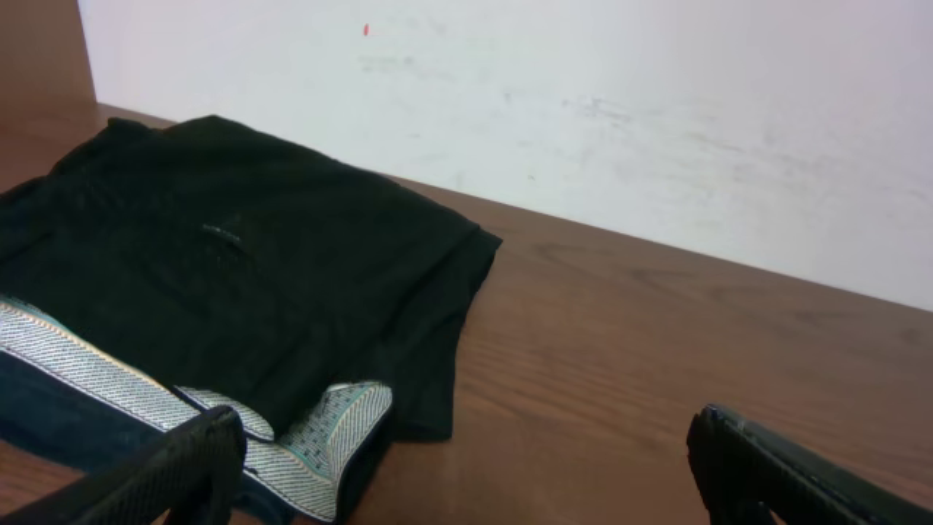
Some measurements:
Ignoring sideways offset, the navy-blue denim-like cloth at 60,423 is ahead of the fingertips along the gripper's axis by 0.10 m.
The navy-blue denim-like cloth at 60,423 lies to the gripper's left.
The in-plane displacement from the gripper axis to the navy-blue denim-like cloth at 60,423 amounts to 0.20 m to the left and 0.10 m down.
